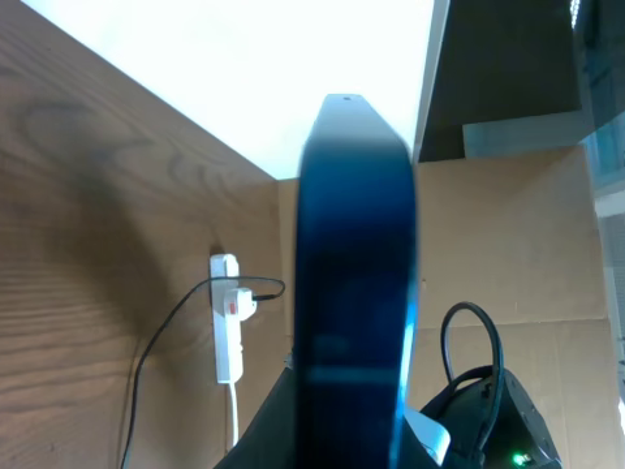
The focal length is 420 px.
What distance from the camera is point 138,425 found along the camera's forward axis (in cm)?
47.6

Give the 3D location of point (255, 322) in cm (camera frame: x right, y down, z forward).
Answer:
(-11.7, 18.3, 88.7)

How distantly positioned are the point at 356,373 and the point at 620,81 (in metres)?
3.892

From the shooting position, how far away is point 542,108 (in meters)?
0.914

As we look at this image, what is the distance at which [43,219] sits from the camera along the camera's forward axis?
0.373 metres

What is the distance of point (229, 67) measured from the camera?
0.513 m

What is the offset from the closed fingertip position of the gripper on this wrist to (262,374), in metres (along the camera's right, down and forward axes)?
(-0.109, 0.261, 0.802)

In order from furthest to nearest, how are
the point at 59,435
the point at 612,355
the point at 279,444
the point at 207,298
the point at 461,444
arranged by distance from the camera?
the point at 612,355, the point at 207,298, the point at 59,435, the point at 461,444, the point at 279,444

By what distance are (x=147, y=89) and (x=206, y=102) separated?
0.274 feet

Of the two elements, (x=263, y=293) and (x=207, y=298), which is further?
(x=263, y=293)

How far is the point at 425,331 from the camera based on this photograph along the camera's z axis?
3.345 feet

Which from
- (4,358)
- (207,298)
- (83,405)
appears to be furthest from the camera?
(207,298)

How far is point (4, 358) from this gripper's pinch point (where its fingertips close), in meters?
0.336

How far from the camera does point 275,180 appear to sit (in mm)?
1137

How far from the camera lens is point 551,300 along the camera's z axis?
3.128ft

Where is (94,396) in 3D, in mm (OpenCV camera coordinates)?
(-209, 155, 414)

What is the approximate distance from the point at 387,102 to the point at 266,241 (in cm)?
47.6

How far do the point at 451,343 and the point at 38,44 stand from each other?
95.4 centimetres

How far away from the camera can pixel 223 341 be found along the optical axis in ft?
2.242

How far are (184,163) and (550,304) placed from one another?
33.52 inches

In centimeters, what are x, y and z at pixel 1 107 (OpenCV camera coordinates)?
(-24.4, -10.0, 34.3)

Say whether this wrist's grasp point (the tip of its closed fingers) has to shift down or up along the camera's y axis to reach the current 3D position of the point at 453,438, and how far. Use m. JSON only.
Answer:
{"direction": "down", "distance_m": 0.086}

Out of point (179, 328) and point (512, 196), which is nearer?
point (179, 328)

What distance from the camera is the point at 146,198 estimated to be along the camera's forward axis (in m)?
0.532

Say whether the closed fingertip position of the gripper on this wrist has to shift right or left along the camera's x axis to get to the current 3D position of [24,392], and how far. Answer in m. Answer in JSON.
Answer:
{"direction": "left", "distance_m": 0.230}

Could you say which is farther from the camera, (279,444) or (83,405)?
(83,405)

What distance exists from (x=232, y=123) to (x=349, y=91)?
0.682ft
